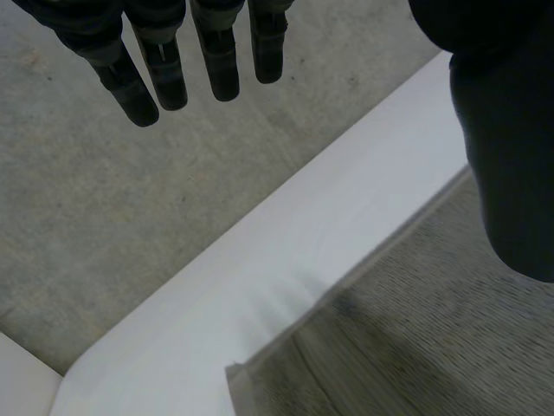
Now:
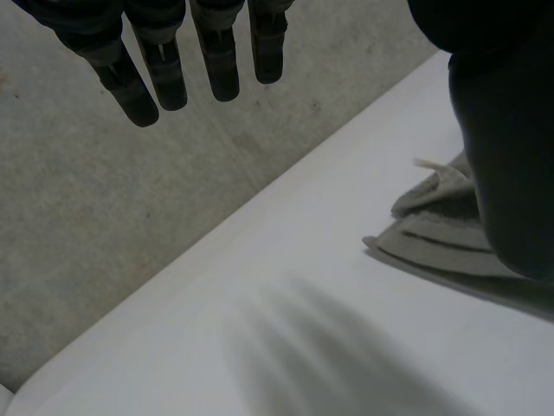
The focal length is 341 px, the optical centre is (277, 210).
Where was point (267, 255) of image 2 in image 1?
[316, 239]
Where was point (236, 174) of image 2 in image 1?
[272, 154]
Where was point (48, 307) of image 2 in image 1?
[89, 292]
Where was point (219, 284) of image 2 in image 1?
[265, 270]
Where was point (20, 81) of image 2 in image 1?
[52, 61]
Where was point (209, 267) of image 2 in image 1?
[251, 252]
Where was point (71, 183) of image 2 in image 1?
[106, 167]
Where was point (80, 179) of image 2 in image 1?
[115, 163]
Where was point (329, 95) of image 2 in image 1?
[367, 68]
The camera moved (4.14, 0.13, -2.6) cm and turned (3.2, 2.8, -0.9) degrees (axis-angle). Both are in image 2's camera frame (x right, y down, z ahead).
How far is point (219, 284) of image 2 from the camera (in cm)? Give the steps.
Match in image 1: (265, 270)
Lens distortion: small
Without the rotation = (265, 270) rotated by (-3.2, -2.8, 0.9) degrees = (247, 290)
Disparity in x = 247 - 219 = 28 px
Pixels from centre = 247 - 277 = -30 px
Depth = (focal length * move right - pixels from centre * move ahead) / disparity = (341 * 4.14 - (-30) * (-2.6)) / 28 = (1411.74 - 78) / 28 = 1333.74 / 28 = 47.6 cm
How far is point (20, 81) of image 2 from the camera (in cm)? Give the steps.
Match in image 1: (52, 61)
Lens distortion: small
Without the rotation = (52, 61) rotated by (-3.2, -2.8, 0.9) degrees = (35, 75)
Disparity in x = 35 - 20 = 15 px
Pixels from centre = 35 - 277 = -242 px
Depth = (focal length * move right - pixels from centre * move ahead) / disparity = (341 * 4.14 - (-242) * (-2.6)) / 15 = (1411.74 - 629.2) / 15 = 782.54 / 15 = 52.2 cm
